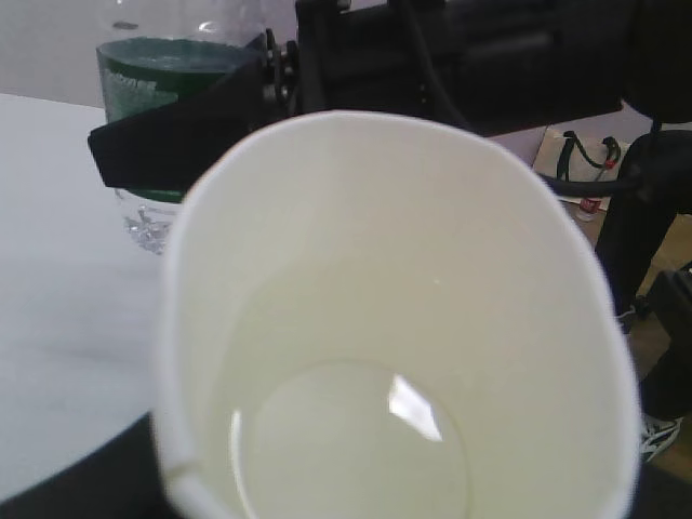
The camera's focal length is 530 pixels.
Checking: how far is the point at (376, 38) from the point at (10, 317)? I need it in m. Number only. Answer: 0.239
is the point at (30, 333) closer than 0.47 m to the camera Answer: Yes.
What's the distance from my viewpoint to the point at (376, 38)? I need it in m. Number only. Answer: 0.181
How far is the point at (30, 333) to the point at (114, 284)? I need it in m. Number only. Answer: 0.051
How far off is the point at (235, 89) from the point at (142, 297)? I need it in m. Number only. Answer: 0.171
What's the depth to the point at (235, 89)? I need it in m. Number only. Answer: 0.184
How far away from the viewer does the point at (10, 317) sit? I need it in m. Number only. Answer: 0.283
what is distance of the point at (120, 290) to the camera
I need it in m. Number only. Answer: 0.311
